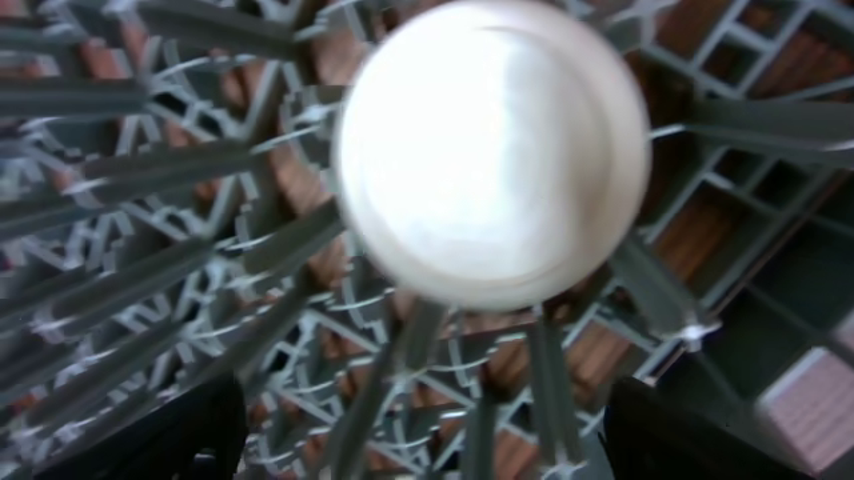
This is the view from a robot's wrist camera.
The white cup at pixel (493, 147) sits 2.2 inches from the gripper's fingertips.
